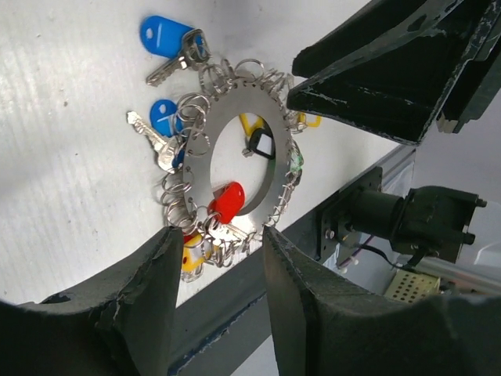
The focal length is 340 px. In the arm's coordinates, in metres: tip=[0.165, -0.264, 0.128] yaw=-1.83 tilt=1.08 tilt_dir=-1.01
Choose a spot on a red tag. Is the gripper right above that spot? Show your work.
Red tag: at (228, 204)
Where the gripper would land: (101, 204)
Error right in the picture: about 0.105 m
Error up in the picture: about -0.015 m
Picture right, in the arm's axes = (cos(yaw), sin(yaw)) = (cos(-1.83), sin(-1.83)) = (-0.256, -0.967)
Picture up, in the arm's axes = (-sin(yaw), cos(yaw)) = (0.967, -0.256)
Move = error right * picture right + error up * picture up = 0.105 * (-0.256, -0.967) + (-0.015) * (0.967, -0.256) = (-0.041, -0.098) m
Goal = tip + move = (0.165, -0.264) + (-0.041, -0.098) = (0.124, -0.362) m
Length of the move = sqrt((-0.041)^2 + (-0.098)^2) = 0.106 m
Lined up (within 0.02 m)? 0.106 >= 0.02, so no
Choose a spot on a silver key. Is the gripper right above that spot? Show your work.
Silver key: at (193, 56)
Where the gripper would land: (101, 204)
Error right in the picture: about 0.066 m
Error up in the picture: about 0.094 m
Picture right, in the arm's axes = (cos(yaw), sin(yaw)) = (cos(-1.83), sin(-1.83)) = (-0.256, -0.967)
Picture up, in the arm's axes = (-sin(yaw), cos(yaw)) = (0.967, -0.256)
Move = error right * picture right + error up * picture up = 0.066 * (-0.256, -0.967) + 0.094 * (0.967, -0.256) = (0.074, -0.088) m
Goal = tip + move = (0.165, -0.264) + (0.074, -0.088) = (0.239, -0.352) m
Length of the move = sqrt(0.074^2 + (-0.088)^2) = 0.115 m
Lined up (within 0.02 m)? 0.115 >= 0.02, so no
